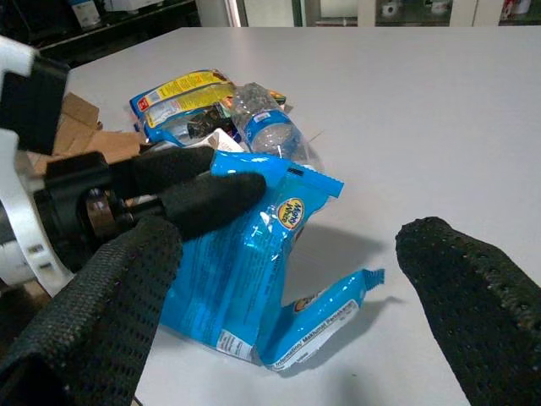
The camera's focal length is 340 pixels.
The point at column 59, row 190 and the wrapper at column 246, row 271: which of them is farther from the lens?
wrapper at column 246, row 271

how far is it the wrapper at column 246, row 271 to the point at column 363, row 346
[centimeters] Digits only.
7.5

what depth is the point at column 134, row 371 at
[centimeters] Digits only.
7.1

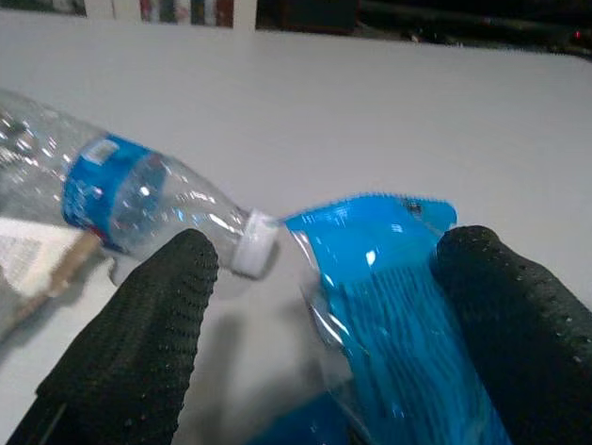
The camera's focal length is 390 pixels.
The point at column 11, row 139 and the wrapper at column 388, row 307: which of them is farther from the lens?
point at column 11, row 139

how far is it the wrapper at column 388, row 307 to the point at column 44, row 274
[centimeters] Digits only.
13.3

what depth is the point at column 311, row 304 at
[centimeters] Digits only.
9.1

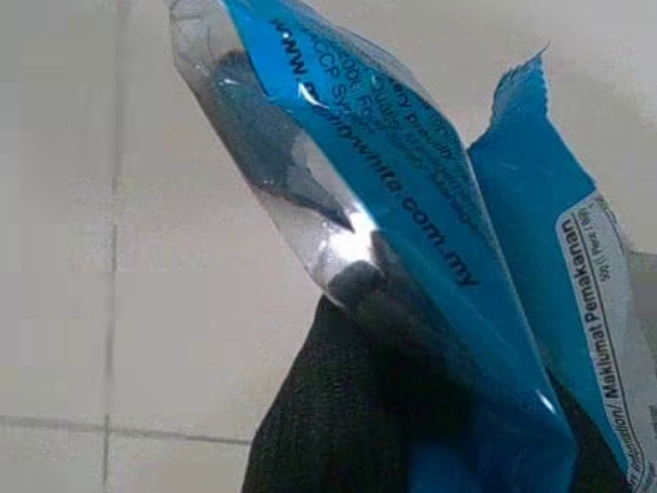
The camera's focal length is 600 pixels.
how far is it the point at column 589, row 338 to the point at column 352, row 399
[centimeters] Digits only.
5.8

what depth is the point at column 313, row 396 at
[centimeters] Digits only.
6.4

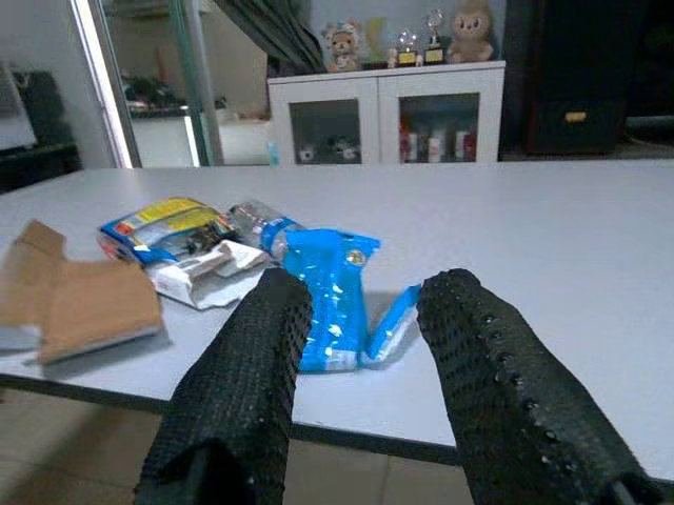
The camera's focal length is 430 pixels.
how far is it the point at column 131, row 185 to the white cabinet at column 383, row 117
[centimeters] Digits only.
76.6

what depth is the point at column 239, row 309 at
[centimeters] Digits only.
7.8

